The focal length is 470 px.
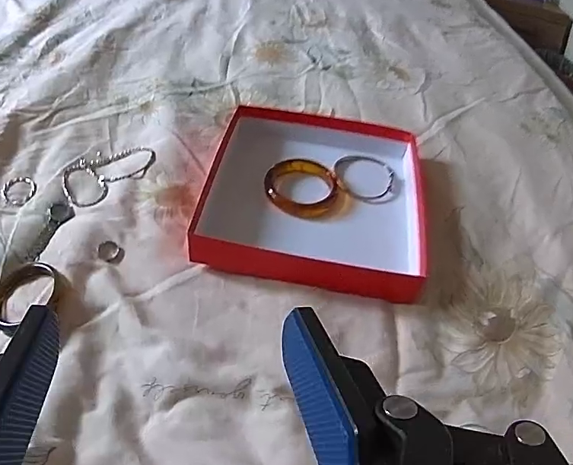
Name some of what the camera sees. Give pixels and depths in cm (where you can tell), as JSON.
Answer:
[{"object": "small ring", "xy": [110, 251]}, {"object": "red box", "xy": [300, 274], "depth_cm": 39.3}, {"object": "silver chain", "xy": [104, 172]}, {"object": "gold bangle", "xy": [30, 291]}, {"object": "thin silver hoop", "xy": [365, 177]}, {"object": "amber bangle", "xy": [306, 188]}]

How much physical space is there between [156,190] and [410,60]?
0.505 meters

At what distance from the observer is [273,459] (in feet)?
0.956

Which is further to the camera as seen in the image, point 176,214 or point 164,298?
point 176,214

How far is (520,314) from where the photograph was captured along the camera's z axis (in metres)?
0.398

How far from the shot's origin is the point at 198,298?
39.1 centimetres

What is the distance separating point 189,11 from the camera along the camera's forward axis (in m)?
0.824

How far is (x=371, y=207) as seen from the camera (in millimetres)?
480

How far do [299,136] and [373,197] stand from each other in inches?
4.54

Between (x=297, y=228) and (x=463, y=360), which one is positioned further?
(x=297, y=228)

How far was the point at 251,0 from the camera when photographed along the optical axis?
0.888 metres

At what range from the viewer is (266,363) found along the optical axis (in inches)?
13.70

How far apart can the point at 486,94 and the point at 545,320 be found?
403 millimetres

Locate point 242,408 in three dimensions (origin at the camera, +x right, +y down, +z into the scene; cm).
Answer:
(-2.7, 12.6, 31.9)

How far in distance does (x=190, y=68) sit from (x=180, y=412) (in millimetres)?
515

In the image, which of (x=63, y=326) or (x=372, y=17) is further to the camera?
(x=372, y=17)

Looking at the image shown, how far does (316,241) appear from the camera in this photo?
44.1cm

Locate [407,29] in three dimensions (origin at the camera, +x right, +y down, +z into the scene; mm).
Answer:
(259, -391, 855)
